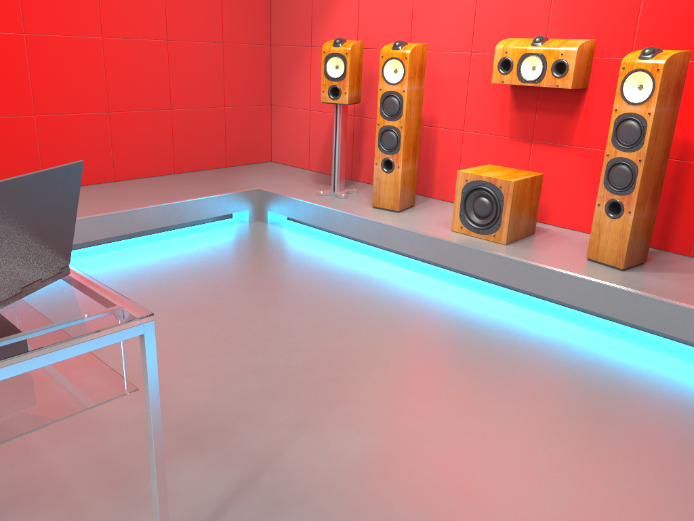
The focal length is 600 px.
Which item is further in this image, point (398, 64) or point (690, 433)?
point (398, 64)

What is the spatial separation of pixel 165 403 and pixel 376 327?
3.46 feet

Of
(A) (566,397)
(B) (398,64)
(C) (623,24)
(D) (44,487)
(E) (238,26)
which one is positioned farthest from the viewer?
(E) (238,26)

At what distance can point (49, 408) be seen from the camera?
4.23 feet

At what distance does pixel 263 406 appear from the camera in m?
2.18

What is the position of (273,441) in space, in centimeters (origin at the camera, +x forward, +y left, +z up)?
(199, 24, -60)

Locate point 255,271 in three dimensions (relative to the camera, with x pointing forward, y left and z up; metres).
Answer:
(3.49, 0.53, -0.06)

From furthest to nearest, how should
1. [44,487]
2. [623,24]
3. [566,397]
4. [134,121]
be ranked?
1. [134,121]
2. [623,24]
3. [566,397]
4. [44,487]

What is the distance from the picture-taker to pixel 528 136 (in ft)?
12.3

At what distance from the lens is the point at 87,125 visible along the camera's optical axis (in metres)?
4.19

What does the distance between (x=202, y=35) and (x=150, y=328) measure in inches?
155

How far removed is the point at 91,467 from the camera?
183 centimetres

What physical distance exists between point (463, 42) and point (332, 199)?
1342 mm

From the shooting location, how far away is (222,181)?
4602mm

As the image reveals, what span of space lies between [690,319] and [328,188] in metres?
2.63

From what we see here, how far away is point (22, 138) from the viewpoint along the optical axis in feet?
12.8

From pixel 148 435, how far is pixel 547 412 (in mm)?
1472

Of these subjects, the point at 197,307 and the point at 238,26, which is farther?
the point at 238,26

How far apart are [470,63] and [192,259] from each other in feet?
7.12

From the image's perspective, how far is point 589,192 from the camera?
355 centimetres

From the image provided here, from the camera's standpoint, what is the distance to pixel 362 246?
4.02 meters

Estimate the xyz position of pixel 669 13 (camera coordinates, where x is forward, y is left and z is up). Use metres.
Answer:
(3.08, -1.65, 1.26)

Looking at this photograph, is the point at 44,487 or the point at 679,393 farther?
the point at 679,393
